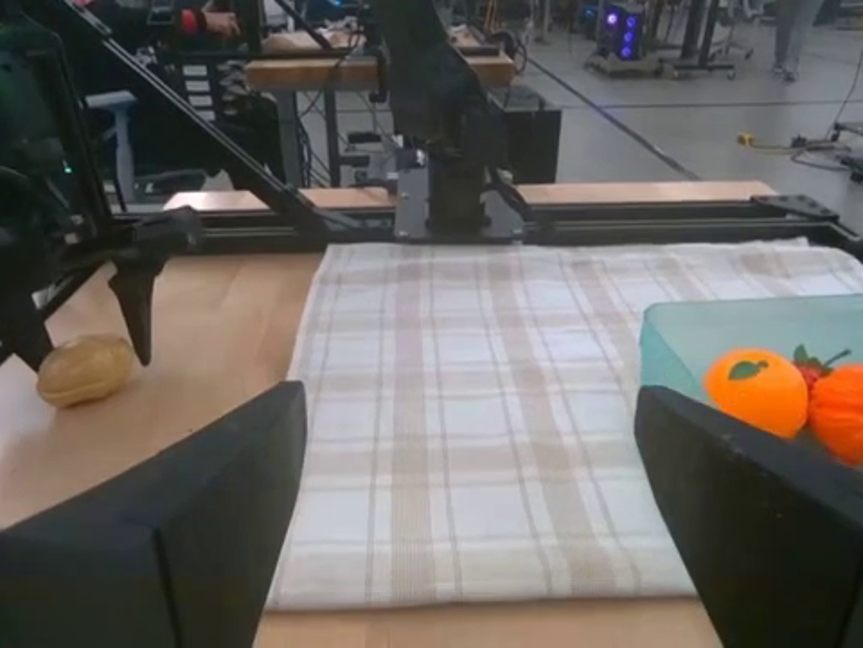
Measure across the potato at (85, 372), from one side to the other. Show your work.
True size: about 4.2 cm
Opposite edges: (78, 339), (92, 400)
Size in pixels = sqrt((92 - 78)^2 + (400 - 339)^2) = 63 px
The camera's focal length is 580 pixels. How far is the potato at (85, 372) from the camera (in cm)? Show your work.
Distance = focal length * true size / size in pixels = 580 * 4.2 / 63 = 38.7 cm
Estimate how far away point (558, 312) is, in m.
0.464
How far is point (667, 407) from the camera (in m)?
0.099
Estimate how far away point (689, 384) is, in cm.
28.6
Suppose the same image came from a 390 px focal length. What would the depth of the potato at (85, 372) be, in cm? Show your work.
Distance = focal length * true size / size in pixels = 390 * 4.2 / 63 = 26.0 cm
